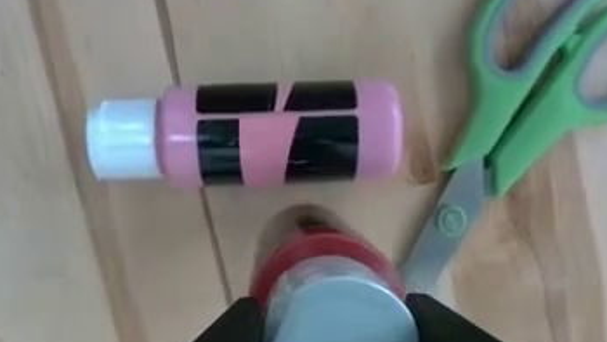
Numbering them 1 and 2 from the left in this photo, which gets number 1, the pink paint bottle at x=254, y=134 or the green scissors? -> the pink paint bottle
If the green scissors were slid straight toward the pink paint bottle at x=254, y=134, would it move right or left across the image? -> left
